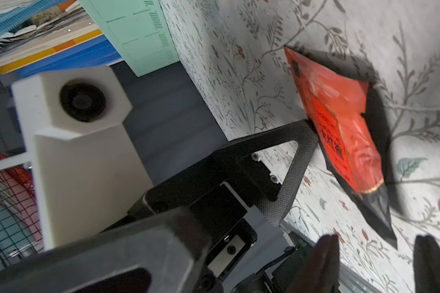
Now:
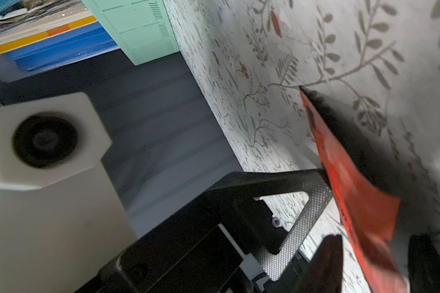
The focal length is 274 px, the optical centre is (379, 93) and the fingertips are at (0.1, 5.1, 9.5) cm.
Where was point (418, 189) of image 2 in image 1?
[375, 93]
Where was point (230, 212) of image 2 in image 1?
[233, 169]
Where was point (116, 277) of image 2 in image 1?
[142, 211]
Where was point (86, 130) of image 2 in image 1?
[112, 96]
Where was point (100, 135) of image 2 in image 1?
[122, 100]
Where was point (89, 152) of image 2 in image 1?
[115, 113]
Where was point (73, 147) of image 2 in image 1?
[103, 109]
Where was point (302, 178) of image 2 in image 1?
[292, 127]
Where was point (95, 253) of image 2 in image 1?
[122, 199]
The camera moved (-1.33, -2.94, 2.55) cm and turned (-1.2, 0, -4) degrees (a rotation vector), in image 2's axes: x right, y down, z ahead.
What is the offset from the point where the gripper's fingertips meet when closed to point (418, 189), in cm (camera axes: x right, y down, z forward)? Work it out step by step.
In image 1: (375, 93)
Lens distortion: small
Corrected for the turn = (375, 93) rotated by (1.2, 0, 4) degrees = (375, 87)
Shift in y = 87 − 189 = -102 px
Pixels from centre = 87 − 93 = -6 px
Depth = (focal length × move down − pixels from centre × move ahead) / shift = (274 × (-2.94) − (-6) × 2.55) / (-102) = (-805.56 − (-15.3)) / (-102) = -790.26 / (-102) = 7.7 cm
Right of the camera = (x − centre x) × depth / focal length = (418 − 379) × 7.7 / 274 = 1.1 cm
Down from the camera = (y − centre y) × depth / focal length = (189 − 93) × 7.7 / 274 = 2.7 cm
Offset = (right, down, depth) − fingertips = (1.1, 2.7, 7.7) − (0.1, 5.1, 9.5) = (1.0, -2.4, -1.8) cm
If I closed now, would that point be between the fingertips? no
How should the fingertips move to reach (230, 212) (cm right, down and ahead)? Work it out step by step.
In image 1: (233, 169)
Lens distortion: small
Corrected for the turn = (233, 169) rotated by (1.2, 0, 4) degrees = (229, 153)
Shift in y = 153 − 212 = -59 px
Pixels from centre = 153 − 93 = 60 px
Depth = (focal length × move down − pixels from centre × move ahead) / shift = (274 × (-2.94) − 60 × 2.55) / (-59) = (-805.56 − 153) / (-59) = -958.56 / (-59) = 16.2 cm
Right of the camera ≈ -8.7 cm
Down from the camera ≈ 6.6 cm
Offset = (right, down, depth) − fingertips = (-8.7, 6.6, 16.2) − (0.1, 5.1, 9.5) = (-8.8, 1.5, 6.7) cm
If I closed now, would that point be between the fingertips? no
